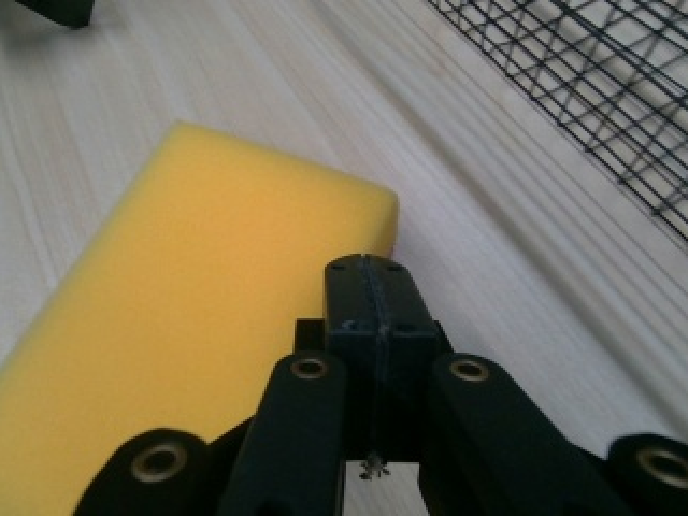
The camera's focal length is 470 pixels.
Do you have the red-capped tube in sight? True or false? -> False
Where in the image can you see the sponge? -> x=173, y=323
